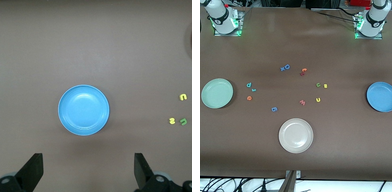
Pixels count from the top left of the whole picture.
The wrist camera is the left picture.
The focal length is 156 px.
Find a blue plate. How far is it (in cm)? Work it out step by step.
Position in the image: (83, 110)
Endpoints: (58, 110), (109, 110)
Span in the image = 109 - 58 = 51 px
True span ≈ 19.8 cm
Depth = focal length · true span / span in the image = 156 · 19.8 / 51 = 60.6 cm
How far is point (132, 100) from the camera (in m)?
0.62
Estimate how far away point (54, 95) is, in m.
0.62
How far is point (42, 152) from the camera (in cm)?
63.5
